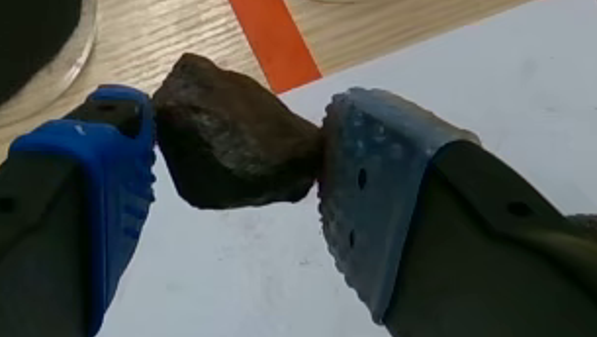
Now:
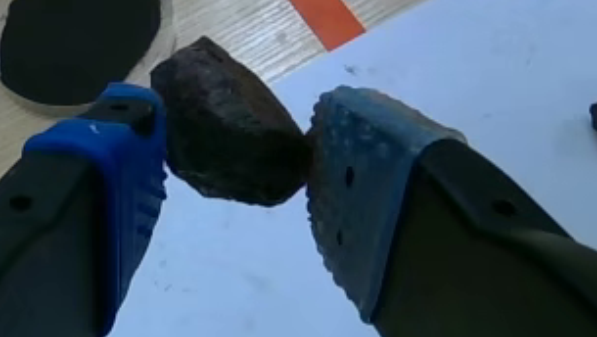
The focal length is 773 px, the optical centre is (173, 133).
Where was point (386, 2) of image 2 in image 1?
[350, 45]
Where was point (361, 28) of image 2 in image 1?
[316, 71]
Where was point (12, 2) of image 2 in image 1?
out of view
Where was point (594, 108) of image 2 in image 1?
hidden
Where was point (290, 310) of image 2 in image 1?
out of view
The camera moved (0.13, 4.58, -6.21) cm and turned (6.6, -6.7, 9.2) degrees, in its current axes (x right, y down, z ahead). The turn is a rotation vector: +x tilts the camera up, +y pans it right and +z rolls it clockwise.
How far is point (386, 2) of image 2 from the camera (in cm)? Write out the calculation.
Same point in image 1: (350, 45)
Lens distortion: small
Without the rotation = (350, 45) rotated by (-6.6, 6.7, -9.2) degrees = (436, 98)
Shift in y = 98 - 2 = 96 px
Pixels from centre = 98 - 133 = -35 px
Depth = (focal length * move down - pixels from centre * move ahead) / shift = (773 * 4.58 - (-35) * (-6.21)) / 96 = (3540.34 - 217.35) / 96 = 3322.99 / 96 = 34.6 cm
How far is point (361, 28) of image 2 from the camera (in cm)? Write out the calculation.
Same point in image 1: (316, 71)
Lens distortion: small
Without the rotation = (316, 71) rotated by (-6.6, 6.7, -9.2) degrees = (406, 129)
Shift in y = 129 - 28 = 101 px
Pixels from centre = 129 - 133 = -4 px
Depth = (focal length * move down - pixels from centre * move ahead) / shift = (773 * 4.58 - (-4) * (-6.21)) / 101 = (3540.34 - 24.84) / 101 = 3515.5 / 101 = 34.8 cm
